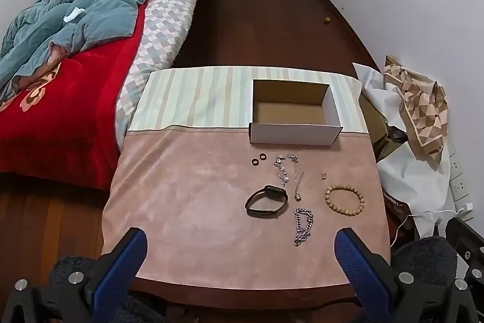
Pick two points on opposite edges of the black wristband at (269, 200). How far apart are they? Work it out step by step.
Real size ≈ 7.9 cm
Endpoints: (247, 213), (285, 191)
Size in the image = √((285 - 247)² + (213 - 191)²) = 44 px
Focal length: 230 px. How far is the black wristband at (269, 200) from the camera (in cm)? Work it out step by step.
Distance = focal length · real size / size in the image = 230 · 7.9 / 44 = 41.3 cm
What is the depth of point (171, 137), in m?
0.479
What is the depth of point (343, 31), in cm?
146.0
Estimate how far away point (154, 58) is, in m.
0.608
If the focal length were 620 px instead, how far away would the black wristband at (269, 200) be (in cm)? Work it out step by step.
Distance = focal length · real size / size in the image = 620 · 7.9 / 44 = 111.3 cm
